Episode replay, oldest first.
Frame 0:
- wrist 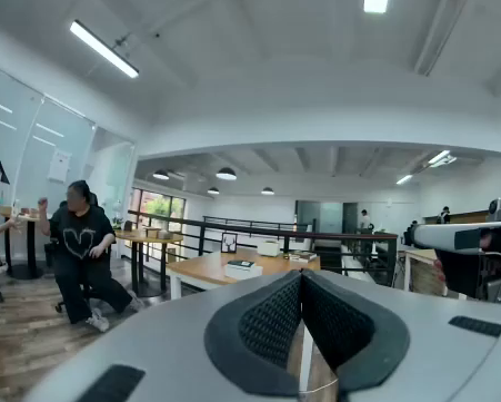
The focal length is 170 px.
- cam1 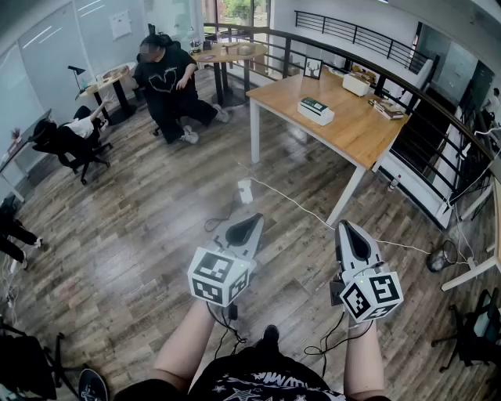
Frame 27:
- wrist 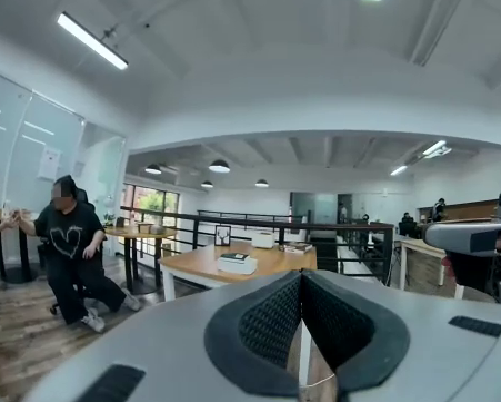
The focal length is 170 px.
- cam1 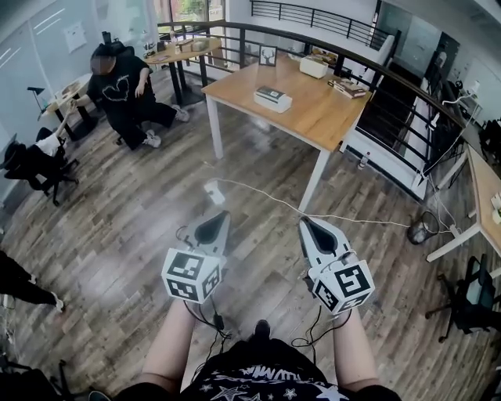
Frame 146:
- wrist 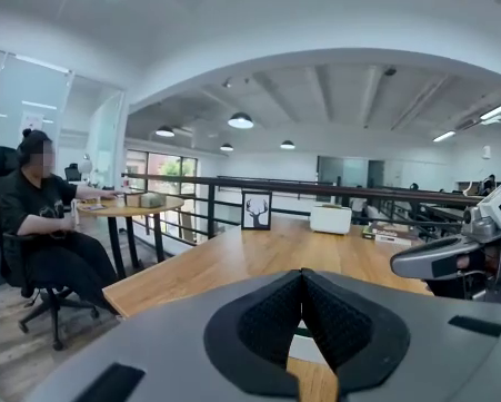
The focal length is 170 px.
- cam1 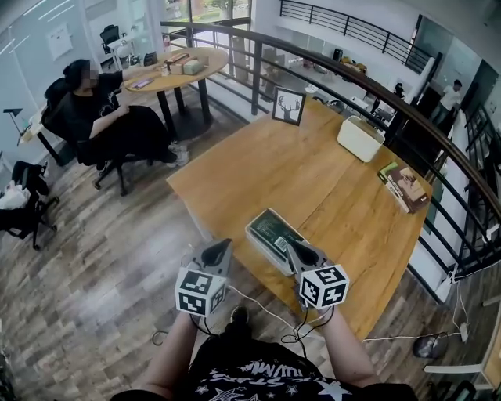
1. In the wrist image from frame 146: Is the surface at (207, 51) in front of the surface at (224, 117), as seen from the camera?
Yes
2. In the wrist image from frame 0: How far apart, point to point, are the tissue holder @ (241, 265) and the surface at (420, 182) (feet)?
~28.1 feet
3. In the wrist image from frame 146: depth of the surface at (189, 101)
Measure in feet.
~16.0 feet
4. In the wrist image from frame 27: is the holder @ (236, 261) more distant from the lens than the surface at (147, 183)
No
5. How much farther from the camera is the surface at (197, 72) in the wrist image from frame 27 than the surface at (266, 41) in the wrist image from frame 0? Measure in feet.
2.6 feet
